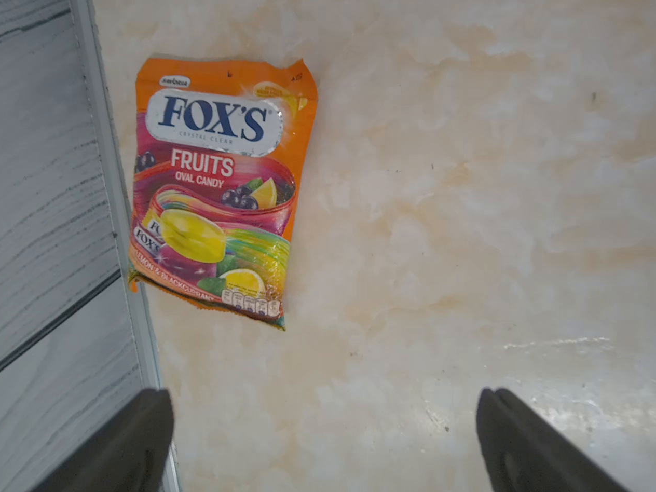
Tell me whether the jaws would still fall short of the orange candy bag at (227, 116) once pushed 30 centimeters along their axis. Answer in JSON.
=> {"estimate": false}
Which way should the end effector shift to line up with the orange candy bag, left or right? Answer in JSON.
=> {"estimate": "left"}
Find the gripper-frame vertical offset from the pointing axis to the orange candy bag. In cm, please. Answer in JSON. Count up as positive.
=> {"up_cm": 3.3}
